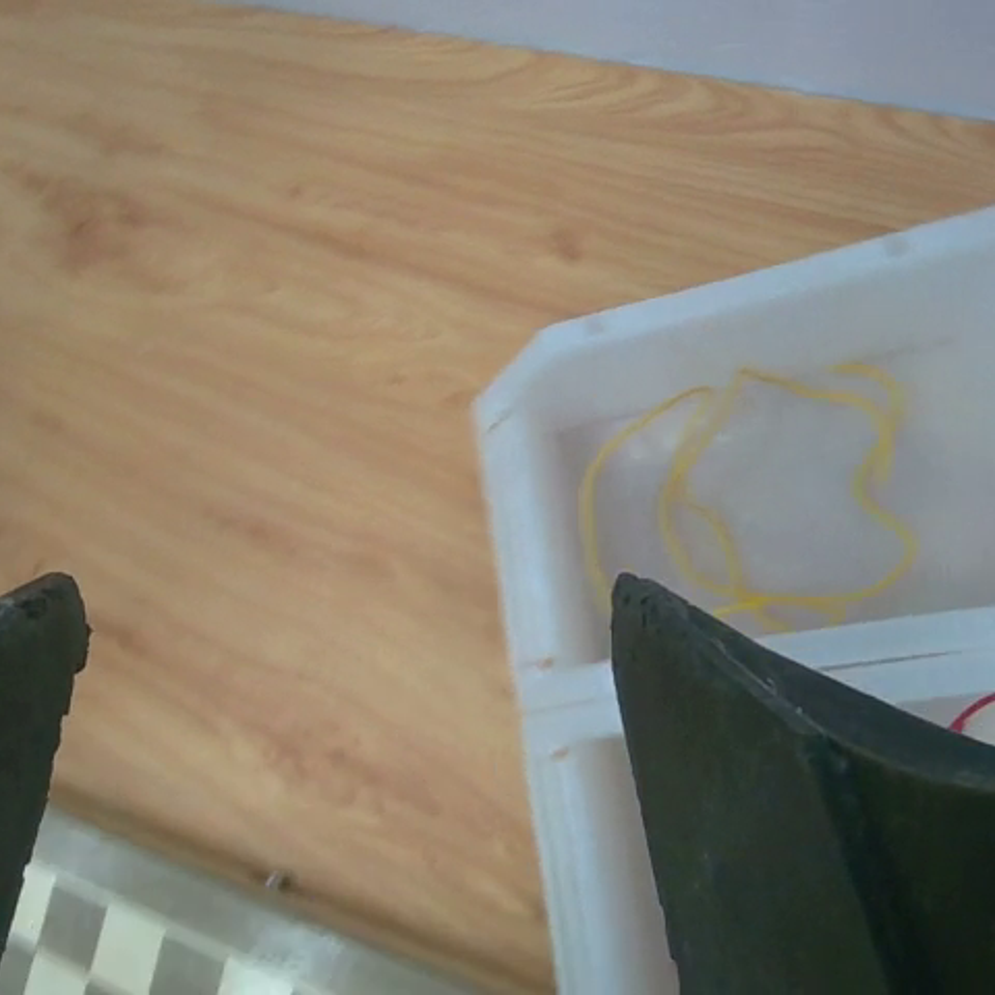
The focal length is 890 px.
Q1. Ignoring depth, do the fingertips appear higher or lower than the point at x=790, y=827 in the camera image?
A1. Higher.

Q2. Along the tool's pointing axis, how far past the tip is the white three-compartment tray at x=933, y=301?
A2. 14.0 cm.

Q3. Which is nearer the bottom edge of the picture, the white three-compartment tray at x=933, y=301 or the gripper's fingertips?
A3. The gripper's fingertips.

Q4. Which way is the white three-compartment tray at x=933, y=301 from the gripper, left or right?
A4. Right.

